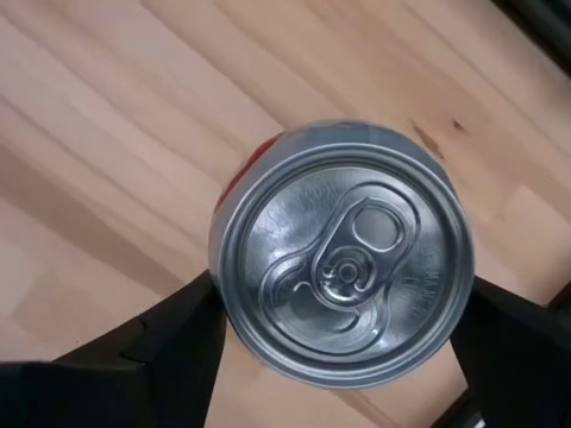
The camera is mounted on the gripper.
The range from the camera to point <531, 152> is 0.234m.
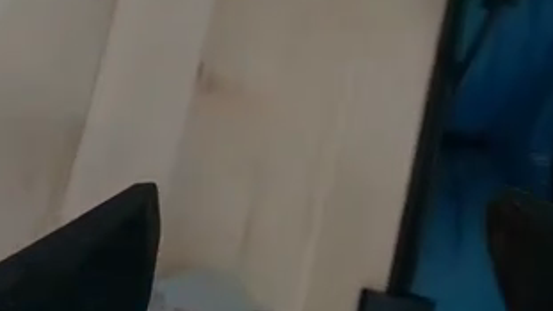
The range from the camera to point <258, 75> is 0.305m.
